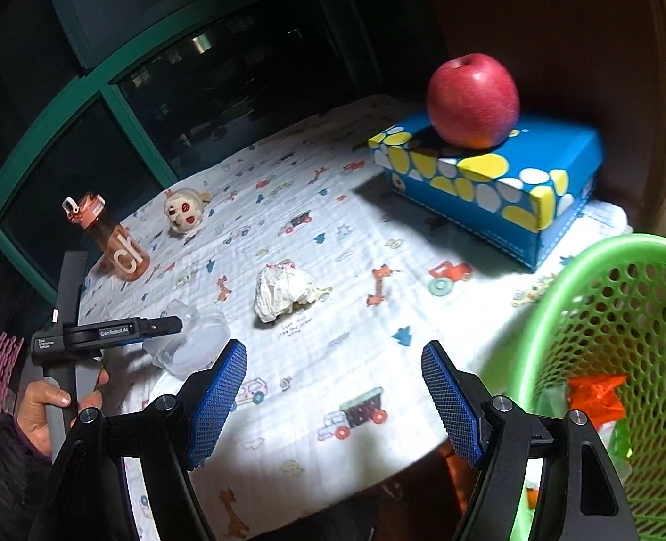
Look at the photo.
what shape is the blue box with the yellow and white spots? rectangular
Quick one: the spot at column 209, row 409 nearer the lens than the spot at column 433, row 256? yes
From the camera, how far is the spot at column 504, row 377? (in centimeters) about 16.6 cm
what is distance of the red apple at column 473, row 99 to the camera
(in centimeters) about 17.4 cm
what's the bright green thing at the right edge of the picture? a plastic basket with holes
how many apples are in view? one
